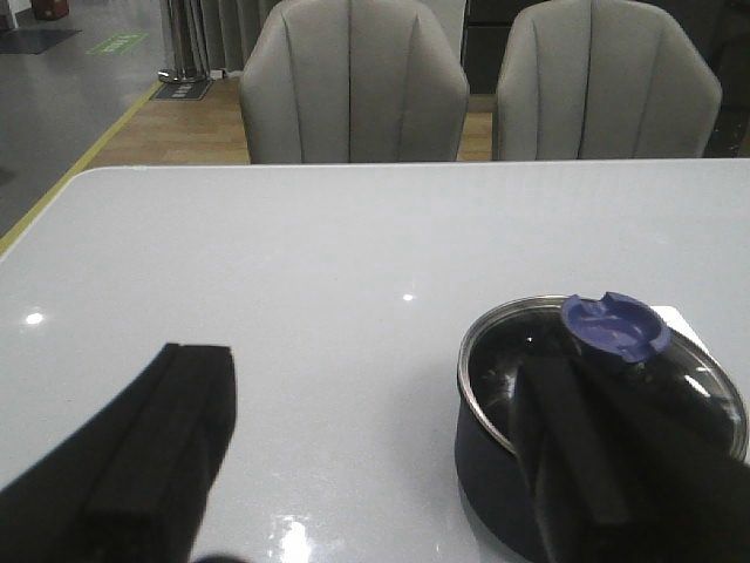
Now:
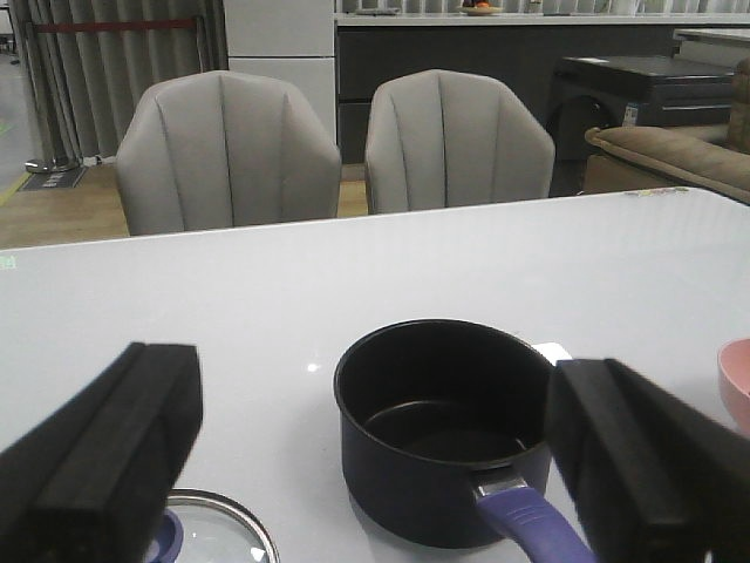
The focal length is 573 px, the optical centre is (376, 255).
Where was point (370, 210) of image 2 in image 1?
[495, 150]
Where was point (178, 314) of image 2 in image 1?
[293, 254]
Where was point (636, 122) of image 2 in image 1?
out of view
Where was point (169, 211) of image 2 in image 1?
[288, 137]
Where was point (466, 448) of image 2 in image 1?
hidden
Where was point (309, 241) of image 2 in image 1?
[431, 185]
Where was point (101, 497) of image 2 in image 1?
on the gripper
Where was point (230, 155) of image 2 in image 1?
[352, 81]
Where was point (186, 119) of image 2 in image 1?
[312, 39]
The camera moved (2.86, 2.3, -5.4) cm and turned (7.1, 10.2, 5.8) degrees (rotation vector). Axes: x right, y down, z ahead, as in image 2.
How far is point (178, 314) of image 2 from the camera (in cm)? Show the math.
In image 1: (293, 254)
Lens distortion: small
Corrected for the turn = (293, 254) rotated by (-7.1, -10.2, -5.8) degrees = (188, 341)
Shift in y = 341 - 314 = 27 px
Pixels from centre = 341 - 255 = 86 px
Depth = (focal length * move down - pixels from centre * move ahead) / shift = (573 * 2.3 - 86 * (-5.4)) / 27 = (1317.9 - (-464.4)) / 27 = 1782.3 / 27 = 66.0 cm
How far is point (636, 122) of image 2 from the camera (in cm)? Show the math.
In image 1: out of view, so can't triangulate
Estimated depth ≈ 199.2 cm
